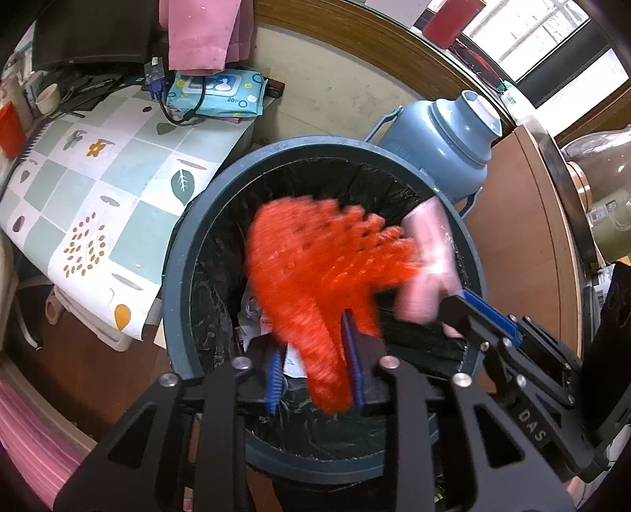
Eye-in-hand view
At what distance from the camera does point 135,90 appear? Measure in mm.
Point 135,90 has a depth from the camera of 315 mm.
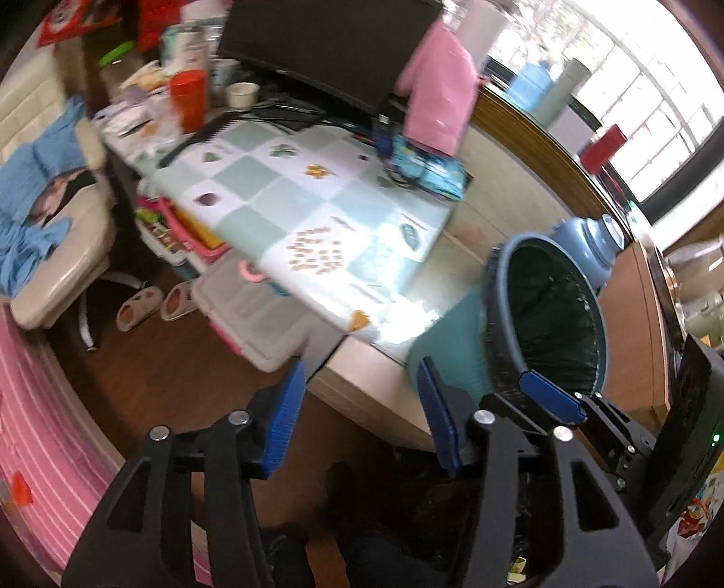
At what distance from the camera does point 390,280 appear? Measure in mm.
Point 390,280 has a depth from the camera of 428 mm.
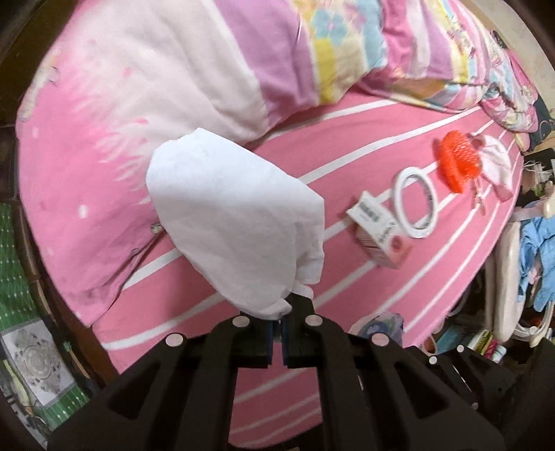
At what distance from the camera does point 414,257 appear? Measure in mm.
Point 414,257 has a depth from the camera of 255 mm.
